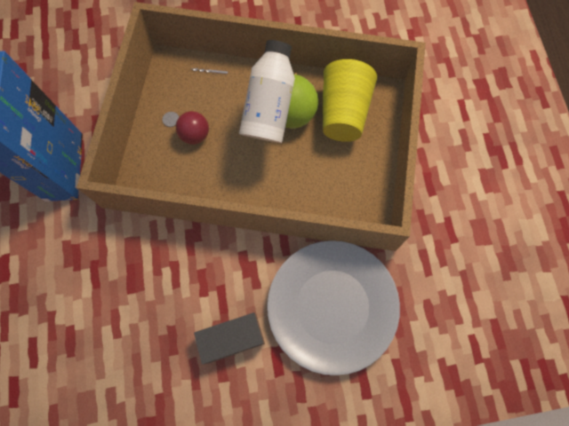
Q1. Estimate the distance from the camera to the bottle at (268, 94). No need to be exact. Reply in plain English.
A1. The camera sees the bottle at (268, 94) at a depth of 21 inches.

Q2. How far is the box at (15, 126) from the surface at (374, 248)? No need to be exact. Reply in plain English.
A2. The Euclidean distance from the box at (15, 126) to the surface at (374, 248) measures 17 inches.

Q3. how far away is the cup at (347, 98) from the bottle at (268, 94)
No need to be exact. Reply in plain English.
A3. From the bottle at (268, 94) to the cup at (347, 98) it is 4 inches.

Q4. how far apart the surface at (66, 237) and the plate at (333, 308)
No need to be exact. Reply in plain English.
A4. The distance of the surface at (66, 237) from the plate at (333, 308) is about 14 inches.

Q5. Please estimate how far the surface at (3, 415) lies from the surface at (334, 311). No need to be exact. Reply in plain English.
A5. From the surface at (3, 415) to the surface at (334, 311) it is 15 inches.

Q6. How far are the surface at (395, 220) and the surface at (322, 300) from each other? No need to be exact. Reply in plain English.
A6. The actual distance between the surface at (395, 220) and the surface at (322, 300) is close to 5 inches.

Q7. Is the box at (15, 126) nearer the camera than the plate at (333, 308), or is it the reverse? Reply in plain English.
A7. Of the two, the box at (15, 126) and the plate at (333, 308), the one nearest the camera is the box.

